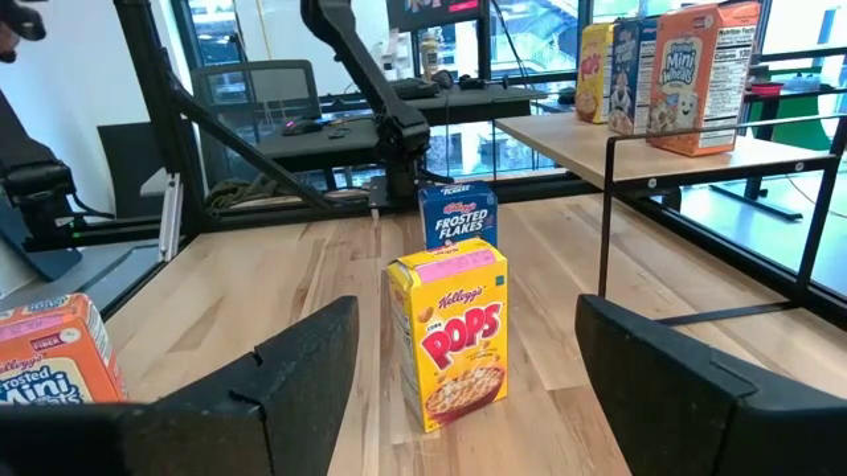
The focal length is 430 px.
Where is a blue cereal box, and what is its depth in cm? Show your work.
Location: (457, 205)
Opposite edges: (420, 216), (496, 213)
Apparent size = sqrt((496 - 420)**2 + (216 - 213)**2) = 76 px
Real size ~ 7.6 cm
Depth = focal length * real size / apparent size = 430 * 7.6 / 76 = 43.0 cm
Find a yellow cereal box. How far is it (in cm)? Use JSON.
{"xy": [447, 279], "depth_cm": 27.1}
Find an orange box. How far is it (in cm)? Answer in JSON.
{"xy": [60, 369], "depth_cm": 25.8}
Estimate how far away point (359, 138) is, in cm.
115.6
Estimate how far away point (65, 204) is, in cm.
73.9
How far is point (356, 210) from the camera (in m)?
0.762
